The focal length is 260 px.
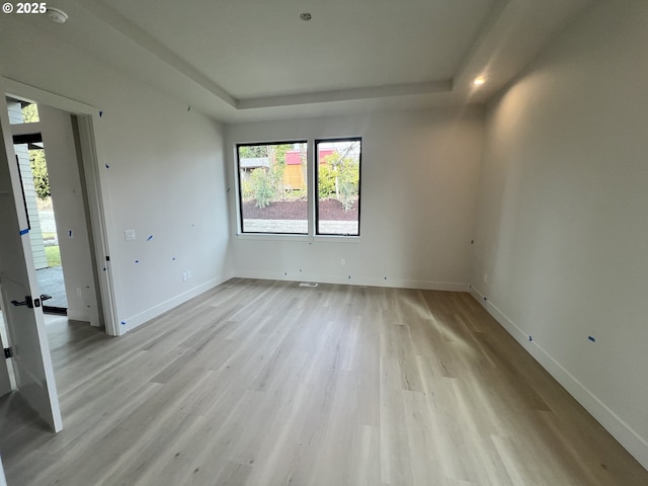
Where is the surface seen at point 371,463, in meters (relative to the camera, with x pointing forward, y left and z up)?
(1.49, -0.27, -1.25)

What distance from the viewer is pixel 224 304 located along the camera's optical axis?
382 cm

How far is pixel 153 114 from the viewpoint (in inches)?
128

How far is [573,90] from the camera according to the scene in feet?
6.77

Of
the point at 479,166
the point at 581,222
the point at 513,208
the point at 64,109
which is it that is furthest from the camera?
the point at 479,166

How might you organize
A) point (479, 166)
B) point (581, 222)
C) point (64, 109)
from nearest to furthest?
point (581, 222)
point (64, 109)
point (479, 166)

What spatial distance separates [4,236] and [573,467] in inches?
144

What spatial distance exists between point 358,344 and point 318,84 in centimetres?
326

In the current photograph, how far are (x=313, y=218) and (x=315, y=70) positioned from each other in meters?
2.24

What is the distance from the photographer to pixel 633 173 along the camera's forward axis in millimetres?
1583

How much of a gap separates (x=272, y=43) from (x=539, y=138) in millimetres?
2711

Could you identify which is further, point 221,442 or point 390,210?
point 390,210

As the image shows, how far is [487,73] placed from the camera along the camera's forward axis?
287cm

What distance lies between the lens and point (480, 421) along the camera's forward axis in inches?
69.5

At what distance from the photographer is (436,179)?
13.5 feet

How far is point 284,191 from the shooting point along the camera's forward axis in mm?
4777

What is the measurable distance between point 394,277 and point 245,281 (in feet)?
8.81

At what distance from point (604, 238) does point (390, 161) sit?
2.90 m

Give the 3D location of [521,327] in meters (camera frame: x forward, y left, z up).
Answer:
(2.72, -2.04, -0.87)

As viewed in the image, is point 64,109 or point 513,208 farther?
point 513,208

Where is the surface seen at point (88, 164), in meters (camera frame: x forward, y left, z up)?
(2.67, 2.39, 0.80)

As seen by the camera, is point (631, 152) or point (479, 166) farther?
point (479, 166)

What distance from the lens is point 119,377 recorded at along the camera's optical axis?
2238mm
